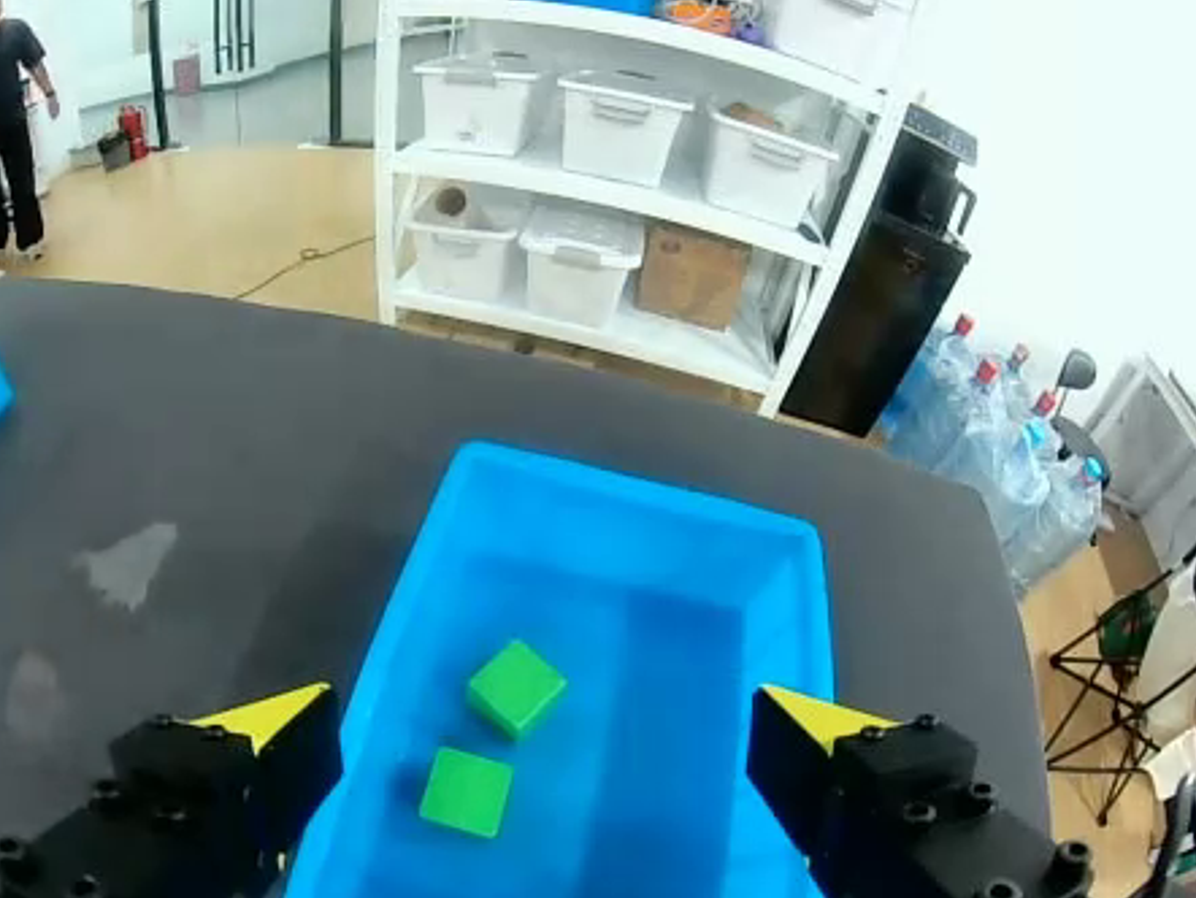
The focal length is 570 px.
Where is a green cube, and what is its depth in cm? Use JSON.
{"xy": [512, 691], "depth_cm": 22.8}
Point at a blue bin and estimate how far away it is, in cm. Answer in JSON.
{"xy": [669, 601], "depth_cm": 29.0}
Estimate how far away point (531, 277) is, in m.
1.355
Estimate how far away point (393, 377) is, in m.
0.381
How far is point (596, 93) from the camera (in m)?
0.987
